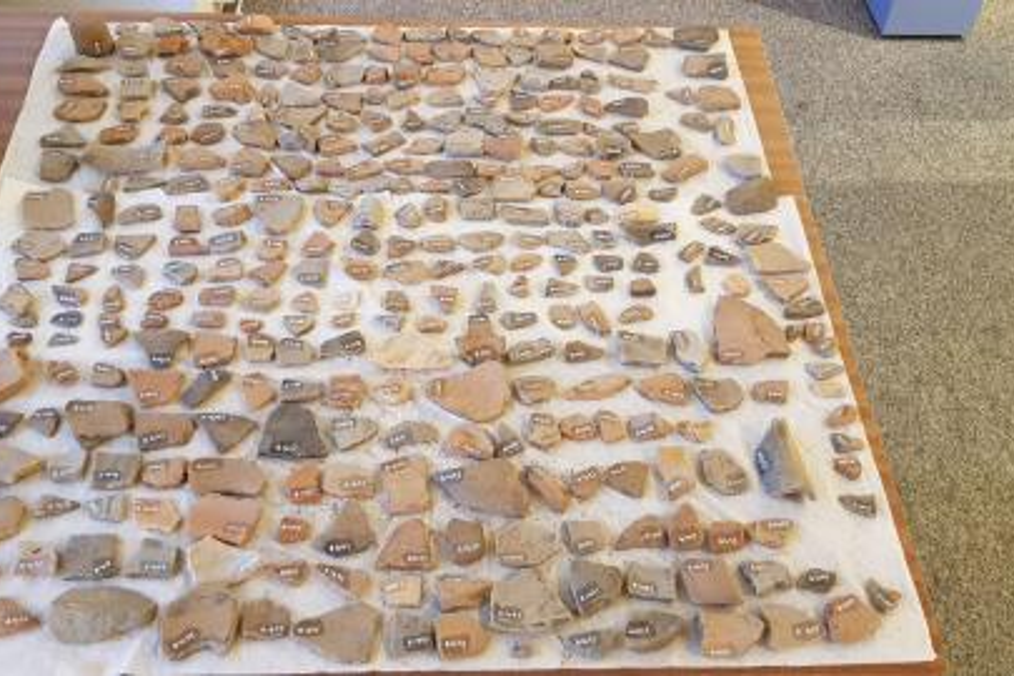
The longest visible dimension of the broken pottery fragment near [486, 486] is 0.079m.
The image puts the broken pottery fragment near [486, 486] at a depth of 1.194m.
